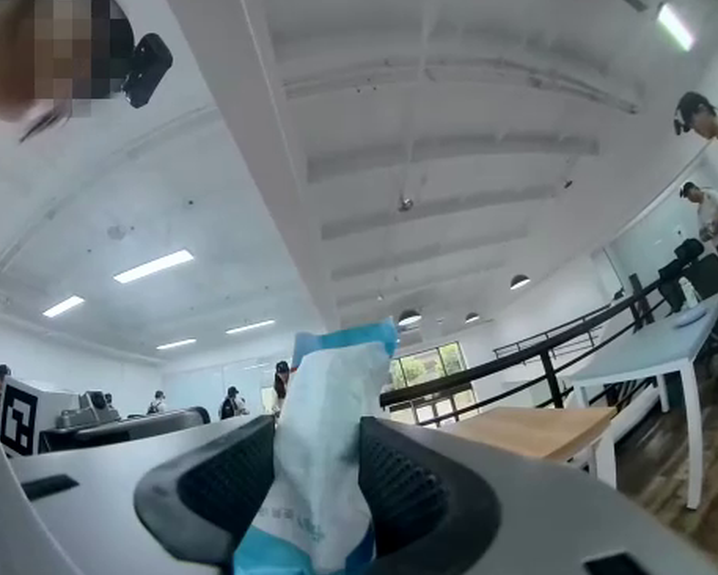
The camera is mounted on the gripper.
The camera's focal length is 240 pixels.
> Say the depth of the surface at (146, 198). Report lengths in feet.
7.3 feet, roughly.
> What is the depth separation between the surface at (225, 135) and the surface at (489, 261), the farther of the two? Report lengths in feet.
The gap is 16.2 feet.
> Which is nearer in depth, the surface at (139, 176) or the surface at (509, 203)?
That would be the surface at (139, 176).
> Work out how far the surface at (321, 173) is from the camera's viewpoint. Report lengths in feet.
About 9.4 feet.
> Measure the straight-line distance from the surface at (146, 198) to the surface at (225, 135). Report lengths in feet.
The distance is about 4.5 feet.
> In three-dimensional space, how far apart are the surface at (139, 176) and the surface at (321, 173)? Report lengths in feet.
That's roughly 7.3 feet.
> From where this photo was taken, how far away is the surface at (511, 179)? Report lengths in feet.
That's 13.7 feet.
